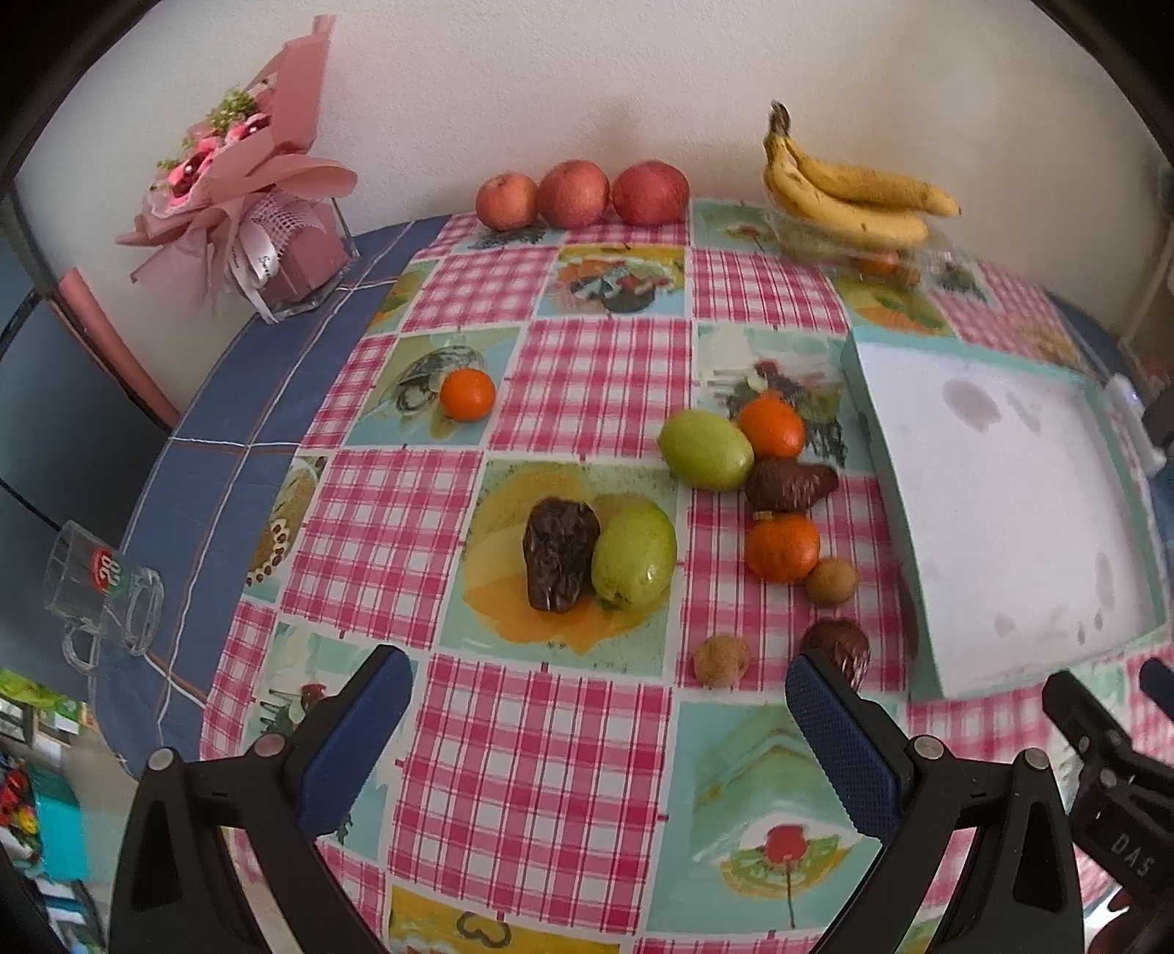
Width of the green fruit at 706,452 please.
48 millimetres

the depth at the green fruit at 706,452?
210 millimetres

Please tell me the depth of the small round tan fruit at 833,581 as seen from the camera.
182 millimetres

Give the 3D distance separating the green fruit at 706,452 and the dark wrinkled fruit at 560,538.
81 millimetres

